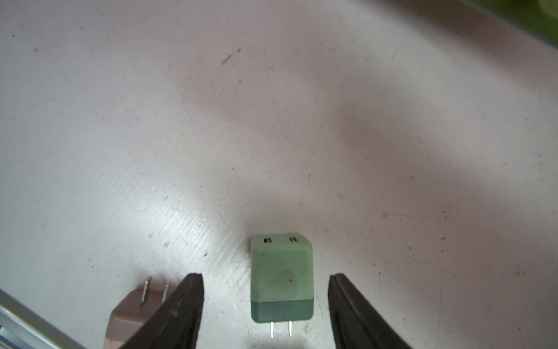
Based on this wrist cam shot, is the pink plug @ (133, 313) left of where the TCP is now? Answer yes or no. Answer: yes
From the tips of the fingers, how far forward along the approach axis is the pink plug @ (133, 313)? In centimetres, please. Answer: 0.8 centimetres
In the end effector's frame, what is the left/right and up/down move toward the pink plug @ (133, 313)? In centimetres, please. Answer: left 8.5 centimetres and down 3.7 centimetres
